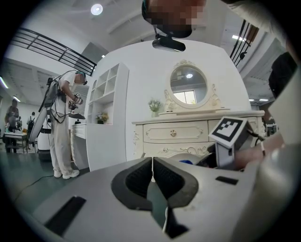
1. What's the depth of pixel (99, 86) in this frame, in millimetres? Roughly is fine.
1231
2. which one is more distant the white carved dresser located at (188, 135) or pixel (179, 78)
pixel (179, 78)
3. From the camera's point of view, is pixel (97, 88) or pixel (169, 120) farther away?
pixel (97, 88)
4. Find the distance between pixel (153, 135) and the camera. Give it in millimetres. Roughly is fine.
424
5. Now determine: pixel (149, 123) or pixel (177, 64), which is farther from the camera?
pixel (177, 64)
